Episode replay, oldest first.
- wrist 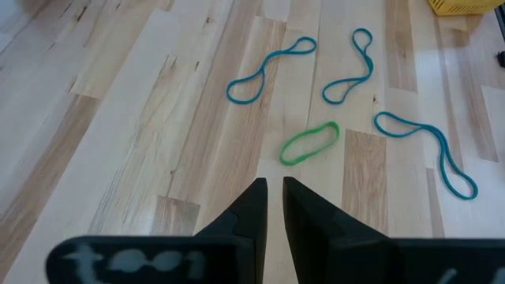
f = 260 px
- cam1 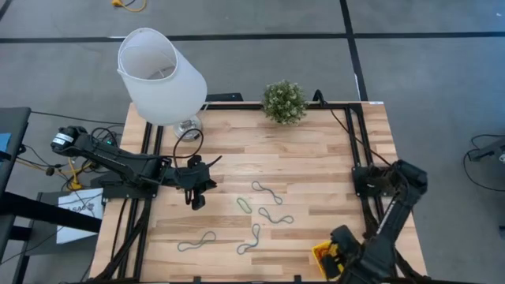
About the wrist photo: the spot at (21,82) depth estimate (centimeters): 27
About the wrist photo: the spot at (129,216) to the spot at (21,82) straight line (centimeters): 19
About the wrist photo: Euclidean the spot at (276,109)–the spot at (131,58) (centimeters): 18
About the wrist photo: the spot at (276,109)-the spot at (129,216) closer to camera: spot at (129,216)
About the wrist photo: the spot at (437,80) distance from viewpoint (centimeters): 33
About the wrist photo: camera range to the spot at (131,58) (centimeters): 30
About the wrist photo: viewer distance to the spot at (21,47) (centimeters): 29
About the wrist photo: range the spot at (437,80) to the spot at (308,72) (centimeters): 17
